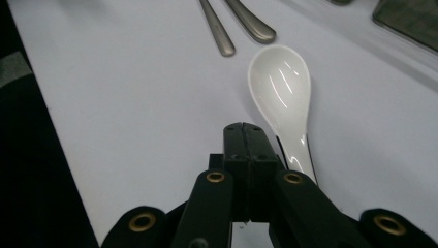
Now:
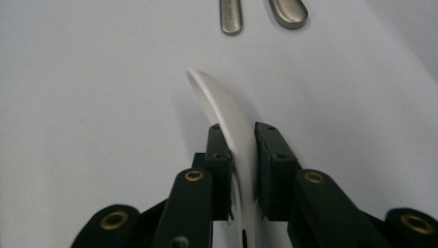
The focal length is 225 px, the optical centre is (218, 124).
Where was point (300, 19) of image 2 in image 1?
[271, 36]
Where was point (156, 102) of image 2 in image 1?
[190, 110]
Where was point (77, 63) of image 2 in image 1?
[120, 100]
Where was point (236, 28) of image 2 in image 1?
[231, 51]
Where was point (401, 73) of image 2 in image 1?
[346, 52]
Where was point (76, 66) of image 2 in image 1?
[120, 102]
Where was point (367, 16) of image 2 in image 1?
[312, 25]
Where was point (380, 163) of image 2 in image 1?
[356, 104]
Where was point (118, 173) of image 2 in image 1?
[177, 163]
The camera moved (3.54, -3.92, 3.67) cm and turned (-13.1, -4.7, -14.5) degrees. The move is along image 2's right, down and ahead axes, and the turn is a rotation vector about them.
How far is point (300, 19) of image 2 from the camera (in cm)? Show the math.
Same point in image 1: (271, 36)
Lens distortion: small
Without the rotation = (271, 36) rotated by (13.1, 4.7, 14.5) degrees = (329, -11)
Disparity in y = -11 - 19 = -30 px
Pixels from centre = -11 - 124 = -135 px
Depth = (focal length × move down - pixels from centre × move ahead) / disparity = (225 × (-3.92) - (-135) × 3.67) / (-30) = (-882 - (-495.45)) / (-30) = -386.55 / (-30) = 12.9 cm
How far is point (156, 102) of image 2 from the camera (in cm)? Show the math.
Same point in image 1: (190, 110)
Lens distortion: small
Without the rotation = (190, 110) rotated by (13.1, 4.7, 14.5) degrees = (219, 53)
Disparity in x = 219 - 156 = 63 px
Pixels from centre = 219 - 218 = 1 px
Depth = (focal length × move right - pixels from centre × move ahead) / disparity = (225 × 3.54 - 1 × 3.67) / 63 = (796.5 - 3.67) / 63 = 792.83 / 63 = 12.6 cm
